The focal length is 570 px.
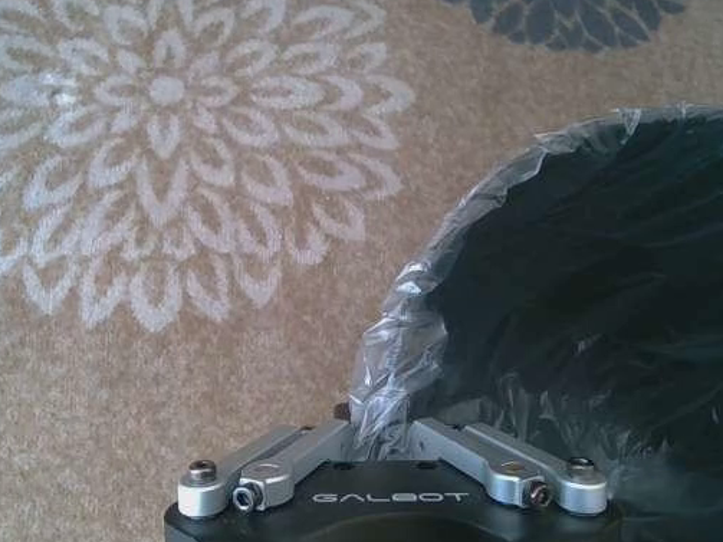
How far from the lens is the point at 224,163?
500 mm

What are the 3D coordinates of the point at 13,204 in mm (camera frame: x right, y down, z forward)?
(-288, -55, 458)

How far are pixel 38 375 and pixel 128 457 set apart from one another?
94mm

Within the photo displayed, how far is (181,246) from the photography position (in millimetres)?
469

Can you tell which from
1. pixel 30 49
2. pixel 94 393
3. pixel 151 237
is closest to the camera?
pixel 94 393

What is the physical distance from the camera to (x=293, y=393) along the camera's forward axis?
1.462 feet

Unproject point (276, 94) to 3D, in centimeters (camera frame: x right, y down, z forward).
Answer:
(-8.0, -16.5, 53.1)

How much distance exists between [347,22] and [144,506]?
0.474 m

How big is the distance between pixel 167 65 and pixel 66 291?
0.749 feet

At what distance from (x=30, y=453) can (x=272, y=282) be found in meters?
0.219

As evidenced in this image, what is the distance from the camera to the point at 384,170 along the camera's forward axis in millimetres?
523

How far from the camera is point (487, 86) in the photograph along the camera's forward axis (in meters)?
0.571

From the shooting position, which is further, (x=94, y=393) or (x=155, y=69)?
(x=155, y=69)

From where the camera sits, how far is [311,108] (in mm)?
532

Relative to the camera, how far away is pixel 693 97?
1.996 feet

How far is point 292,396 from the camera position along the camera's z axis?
1.460ft

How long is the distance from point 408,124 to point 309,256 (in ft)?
0.544

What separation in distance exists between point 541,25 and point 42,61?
49.4cm

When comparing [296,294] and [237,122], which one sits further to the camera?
[237,122]

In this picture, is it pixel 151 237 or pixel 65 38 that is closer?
pixel 151 237

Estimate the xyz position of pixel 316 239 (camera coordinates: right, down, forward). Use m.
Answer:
(-0.039, -0.027, 0.490)

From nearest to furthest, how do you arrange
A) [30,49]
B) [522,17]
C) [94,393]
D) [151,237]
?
[94,393], [151,237], [30,49], [522,17]

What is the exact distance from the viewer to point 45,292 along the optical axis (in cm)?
44.0
